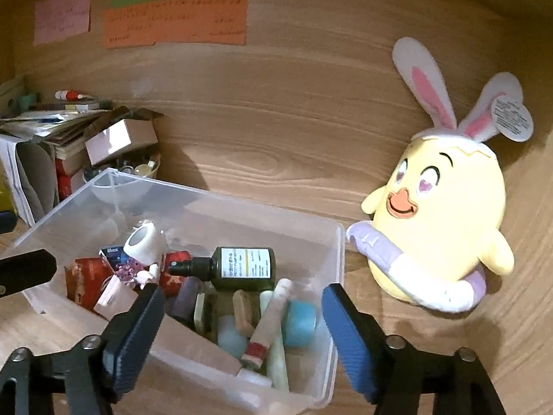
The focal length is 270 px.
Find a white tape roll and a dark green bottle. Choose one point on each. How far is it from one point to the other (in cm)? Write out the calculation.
White tape roll: at (146, 244), depth ~ 23.3 cm
Dark green bottle: at (230, 268), depth ~ 22.3 cm
Gap across the image ~ 8.0 cm
Depth gap = 23.3 - 22.3 = 1.0 cm
Distance = sqrt(gap across the image**2 + depth gap**2) = sqrt(8.0**2 + 1.0**2) = 8.1 cm
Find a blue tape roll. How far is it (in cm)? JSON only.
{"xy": [300, 319], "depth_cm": 19.0}
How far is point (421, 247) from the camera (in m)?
0.188
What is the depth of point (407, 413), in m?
0.041
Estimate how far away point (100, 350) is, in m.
0.066
